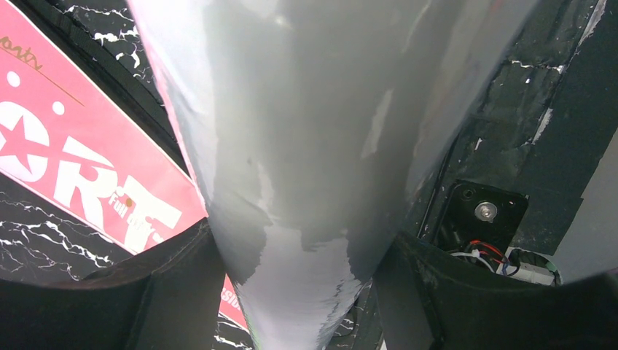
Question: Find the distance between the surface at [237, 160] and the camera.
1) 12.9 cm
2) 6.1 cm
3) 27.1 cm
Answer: 2

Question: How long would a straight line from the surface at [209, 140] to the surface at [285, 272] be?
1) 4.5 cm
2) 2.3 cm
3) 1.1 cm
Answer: 1

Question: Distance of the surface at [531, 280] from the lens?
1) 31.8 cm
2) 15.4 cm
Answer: 1

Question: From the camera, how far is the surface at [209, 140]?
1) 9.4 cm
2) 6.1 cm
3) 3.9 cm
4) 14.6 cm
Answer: 2

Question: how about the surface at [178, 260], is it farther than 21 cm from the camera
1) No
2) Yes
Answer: 1

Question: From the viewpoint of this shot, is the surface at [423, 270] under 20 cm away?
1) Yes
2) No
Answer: 1

